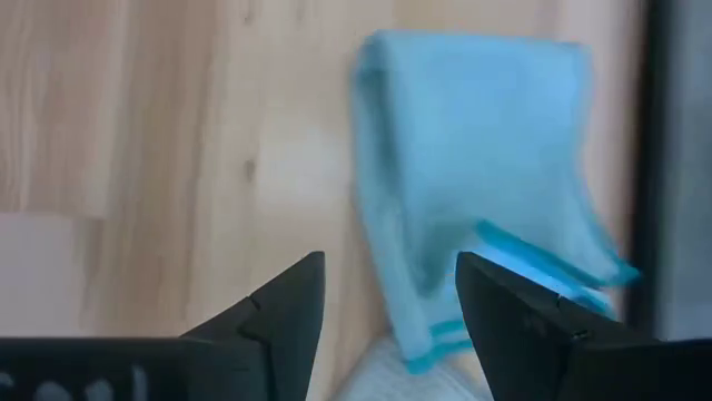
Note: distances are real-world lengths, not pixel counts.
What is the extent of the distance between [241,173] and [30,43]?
0.095 m

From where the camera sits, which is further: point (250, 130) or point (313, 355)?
point (250, 130)

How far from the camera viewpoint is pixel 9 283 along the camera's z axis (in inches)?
5.57

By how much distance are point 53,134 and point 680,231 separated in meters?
0.411

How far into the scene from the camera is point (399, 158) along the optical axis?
193 millimetres

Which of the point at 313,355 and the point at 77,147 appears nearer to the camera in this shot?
the point at 313,355

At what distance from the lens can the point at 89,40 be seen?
15.1cm

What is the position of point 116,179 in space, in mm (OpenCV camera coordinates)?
(-105, -10, 155)

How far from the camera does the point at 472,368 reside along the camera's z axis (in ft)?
0.757

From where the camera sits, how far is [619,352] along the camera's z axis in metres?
0.049

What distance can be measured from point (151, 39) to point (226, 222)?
0.088 metres

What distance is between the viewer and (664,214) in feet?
0.926

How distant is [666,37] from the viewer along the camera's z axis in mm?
288

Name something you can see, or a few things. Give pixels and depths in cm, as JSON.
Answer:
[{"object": "light blue towel", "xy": [467, 191], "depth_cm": 21.0}]

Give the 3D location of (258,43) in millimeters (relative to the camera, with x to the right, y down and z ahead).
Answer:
(-50, -79, 178)

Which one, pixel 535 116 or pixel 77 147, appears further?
pixel 535 116

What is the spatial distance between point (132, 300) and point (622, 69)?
14.48 inches

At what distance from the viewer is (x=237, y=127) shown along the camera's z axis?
6.86 inches
